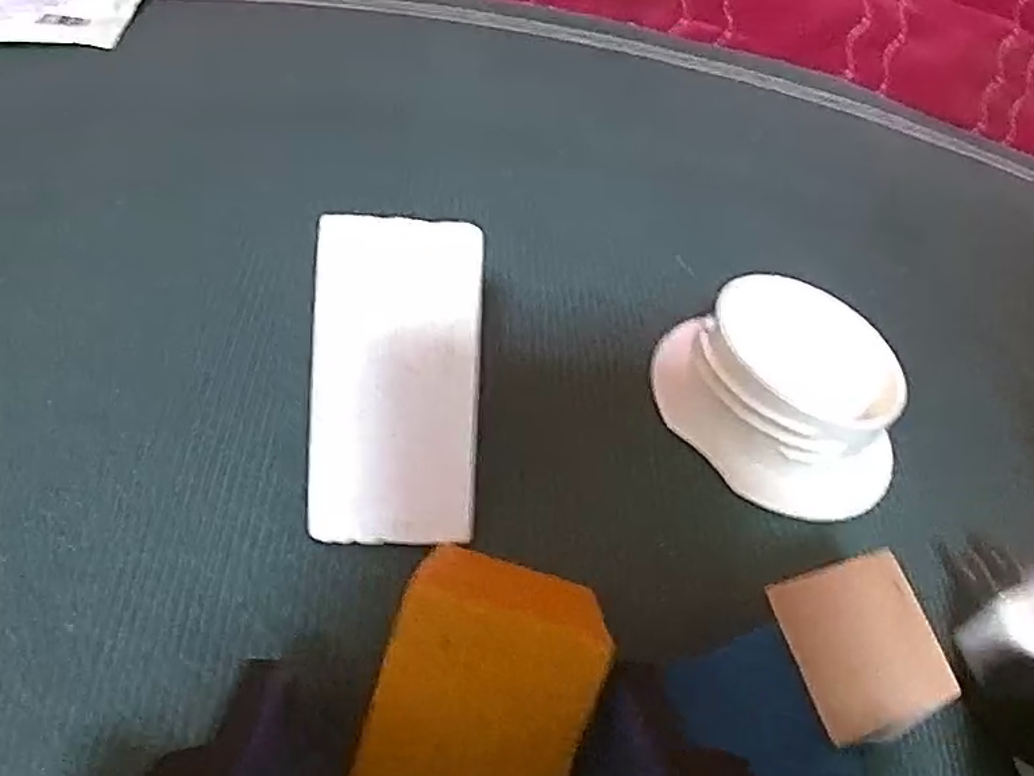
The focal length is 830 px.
### If a loop walks image rows from top to bottom, which of the white rectangular block located at (394,382) or the orange wooden block located at (500,656) does it hit first?
[A] the white rectangular block
[B] the orange wooden block
[A]

### Would a line sliding down from the top of the photo reach the white rectangular block located at (394,382) before the orange wooden block located at (500,656)?
[A] no
[B] yes
[B]

